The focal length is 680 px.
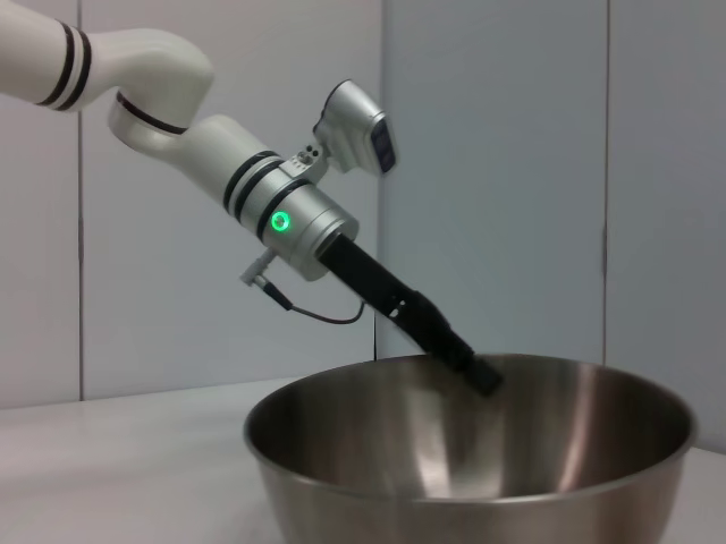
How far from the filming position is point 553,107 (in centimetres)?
77.8

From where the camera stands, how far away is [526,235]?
81.6cm

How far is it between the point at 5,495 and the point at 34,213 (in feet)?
1.240

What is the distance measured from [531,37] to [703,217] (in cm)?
30.5

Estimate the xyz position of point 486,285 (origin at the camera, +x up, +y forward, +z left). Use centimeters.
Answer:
(-1.5, 87.8, -14.8)

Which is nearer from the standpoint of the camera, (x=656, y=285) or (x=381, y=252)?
(x=656, y=285)

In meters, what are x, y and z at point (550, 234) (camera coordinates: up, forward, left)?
(0.045, 0.785, -0.205)

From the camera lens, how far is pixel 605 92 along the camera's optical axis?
2.359 feet

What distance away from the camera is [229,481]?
1.746ft

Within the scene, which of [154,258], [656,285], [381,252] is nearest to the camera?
[656,285]

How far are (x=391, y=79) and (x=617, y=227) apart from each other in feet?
1.516

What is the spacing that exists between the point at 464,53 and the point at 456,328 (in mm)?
362

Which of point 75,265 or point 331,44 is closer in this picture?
point 75,265

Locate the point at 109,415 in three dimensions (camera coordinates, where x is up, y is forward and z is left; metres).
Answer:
(-0.152, 0.739, 0.279)

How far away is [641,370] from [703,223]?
158 millimetres

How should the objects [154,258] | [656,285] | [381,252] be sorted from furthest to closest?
[381,252] > [154,258] > [656,285]

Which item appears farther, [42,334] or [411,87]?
[411,87]

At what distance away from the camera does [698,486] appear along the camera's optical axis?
0.536 meters

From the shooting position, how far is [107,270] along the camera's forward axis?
2.689 feet

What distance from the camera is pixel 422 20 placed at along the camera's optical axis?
970mm

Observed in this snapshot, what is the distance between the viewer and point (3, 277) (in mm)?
759

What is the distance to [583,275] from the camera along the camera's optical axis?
2.452 ft

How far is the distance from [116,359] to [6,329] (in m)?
0.125
